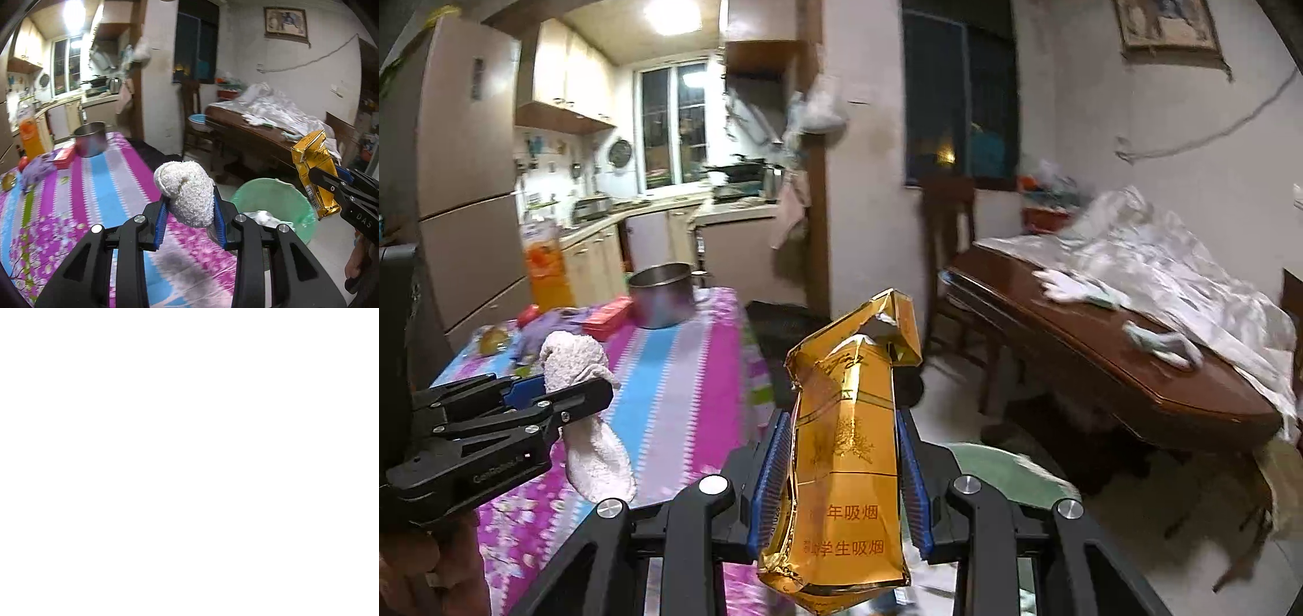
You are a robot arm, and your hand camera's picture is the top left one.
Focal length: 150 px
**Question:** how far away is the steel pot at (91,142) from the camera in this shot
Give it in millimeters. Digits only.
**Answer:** 418

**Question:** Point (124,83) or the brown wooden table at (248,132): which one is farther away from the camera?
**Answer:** point (124,83)

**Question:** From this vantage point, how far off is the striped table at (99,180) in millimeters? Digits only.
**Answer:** 342

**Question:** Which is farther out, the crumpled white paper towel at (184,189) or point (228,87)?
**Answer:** point (228,87)

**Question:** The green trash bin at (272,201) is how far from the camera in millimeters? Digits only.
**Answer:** 401

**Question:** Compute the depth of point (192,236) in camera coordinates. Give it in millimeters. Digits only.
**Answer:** 240

